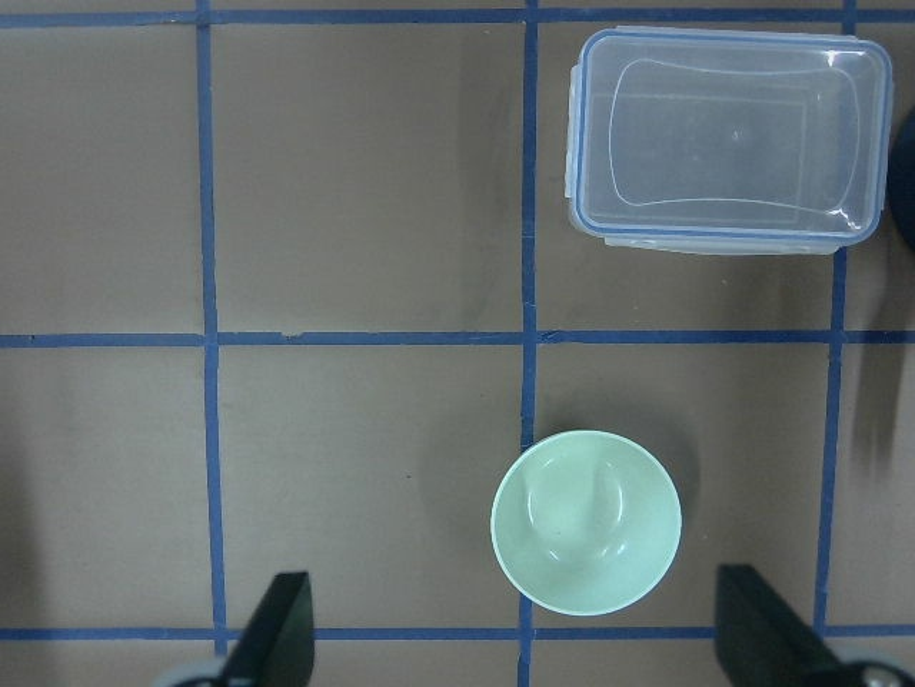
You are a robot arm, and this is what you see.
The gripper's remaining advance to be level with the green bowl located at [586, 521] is 13.9 inches.
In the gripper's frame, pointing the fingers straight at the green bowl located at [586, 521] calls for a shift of 3.4 inches right and 4.8 inches down.
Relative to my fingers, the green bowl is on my right.
